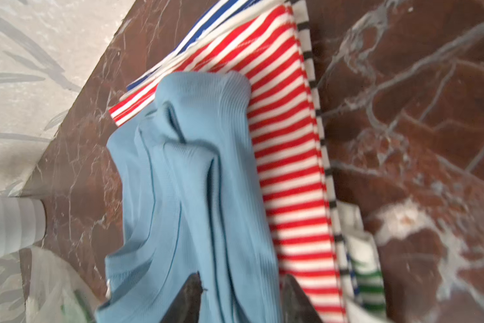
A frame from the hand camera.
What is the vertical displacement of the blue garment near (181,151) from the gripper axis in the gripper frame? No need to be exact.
Up: 1in
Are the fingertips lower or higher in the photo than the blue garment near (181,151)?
Lower
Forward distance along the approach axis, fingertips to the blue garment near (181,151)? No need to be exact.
3in
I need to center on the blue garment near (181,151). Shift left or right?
Left
